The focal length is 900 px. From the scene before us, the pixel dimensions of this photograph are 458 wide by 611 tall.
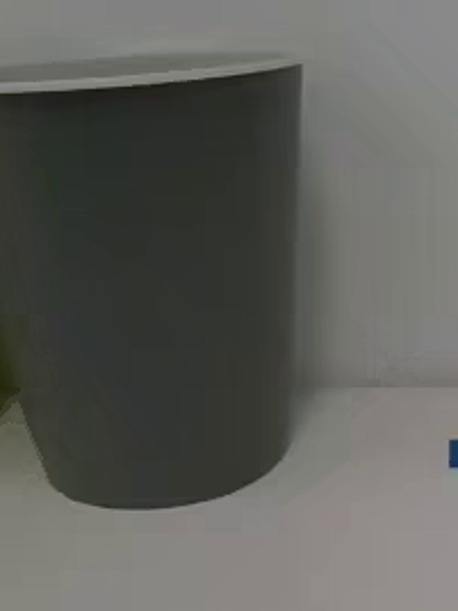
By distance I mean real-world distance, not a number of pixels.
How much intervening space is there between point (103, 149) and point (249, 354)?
13.7 cm

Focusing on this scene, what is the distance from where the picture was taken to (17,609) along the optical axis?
427 millimetres

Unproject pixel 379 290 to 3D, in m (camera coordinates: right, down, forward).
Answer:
(0.104, -0.009, 0.627)

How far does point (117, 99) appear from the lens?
1.363ft

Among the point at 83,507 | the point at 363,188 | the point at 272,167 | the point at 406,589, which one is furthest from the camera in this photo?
the point at 363,188

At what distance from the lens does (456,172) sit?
594 mm

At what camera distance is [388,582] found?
41.8 centimetres

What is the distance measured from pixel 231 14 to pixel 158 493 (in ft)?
0.979

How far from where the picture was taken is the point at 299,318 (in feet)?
2.111

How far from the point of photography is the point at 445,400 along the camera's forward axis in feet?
2.029

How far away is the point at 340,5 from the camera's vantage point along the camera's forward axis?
578 mm

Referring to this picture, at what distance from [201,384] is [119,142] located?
13.3 cm

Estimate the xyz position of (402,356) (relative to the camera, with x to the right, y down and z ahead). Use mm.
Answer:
(124, 37, 639)

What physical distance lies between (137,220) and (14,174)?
59mm

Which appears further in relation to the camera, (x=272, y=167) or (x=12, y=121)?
(x=272, y=167)

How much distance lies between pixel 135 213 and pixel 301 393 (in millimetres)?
252

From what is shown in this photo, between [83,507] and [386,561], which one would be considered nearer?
[386,561]

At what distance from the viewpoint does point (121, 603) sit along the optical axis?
1.393 feet

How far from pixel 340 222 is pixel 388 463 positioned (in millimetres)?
172

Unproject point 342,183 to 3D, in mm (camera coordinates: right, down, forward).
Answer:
(76, -78, 609)

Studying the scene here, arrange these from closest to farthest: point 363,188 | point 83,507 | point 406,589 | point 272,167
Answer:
point 406,589 → point 272,167 → point 83,507 → point 363,188

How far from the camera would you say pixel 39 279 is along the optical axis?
462 millimetres
